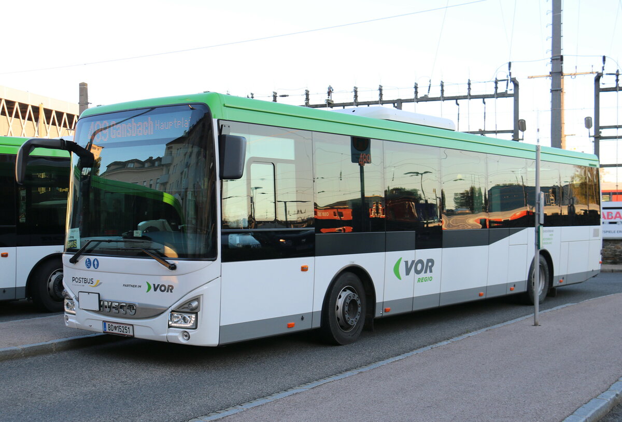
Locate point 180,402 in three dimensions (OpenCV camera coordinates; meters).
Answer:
(-1.19, 1.74, 6.07)

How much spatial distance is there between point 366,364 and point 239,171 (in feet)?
9.18

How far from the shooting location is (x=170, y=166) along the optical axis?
718 centimetres

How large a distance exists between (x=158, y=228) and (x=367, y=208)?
316 centimetres

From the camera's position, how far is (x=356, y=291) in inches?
356

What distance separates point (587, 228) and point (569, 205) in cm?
104

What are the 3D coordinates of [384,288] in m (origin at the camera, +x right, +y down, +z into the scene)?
(1.05, 1.10, 9.46)

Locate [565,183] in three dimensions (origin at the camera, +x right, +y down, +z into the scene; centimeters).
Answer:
(539, -58, 1408)

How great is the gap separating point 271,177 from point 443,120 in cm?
455

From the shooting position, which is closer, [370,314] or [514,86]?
[370,314]

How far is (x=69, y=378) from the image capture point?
22.7 ft

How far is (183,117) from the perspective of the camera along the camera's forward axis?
7.23 metres

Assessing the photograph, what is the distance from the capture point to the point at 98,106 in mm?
8086

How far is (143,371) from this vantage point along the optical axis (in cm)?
730

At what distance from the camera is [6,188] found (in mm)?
11055

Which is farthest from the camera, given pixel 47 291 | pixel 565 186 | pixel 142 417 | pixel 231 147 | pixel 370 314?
pixel 565 186

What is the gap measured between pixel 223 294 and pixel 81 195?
2.17m

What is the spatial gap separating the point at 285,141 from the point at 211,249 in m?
1.76

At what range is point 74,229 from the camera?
25.8 ft

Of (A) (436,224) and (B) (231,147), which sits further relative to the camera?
(A) (436,224)

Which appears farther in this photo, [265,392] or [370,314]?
[370,314]

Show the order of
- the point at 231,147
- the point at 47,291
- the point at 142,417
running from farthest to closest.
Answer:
1. the point at 47,291
2. the point at 231,147
3. the point at 142,417

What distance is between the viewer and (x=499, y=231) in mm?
12039
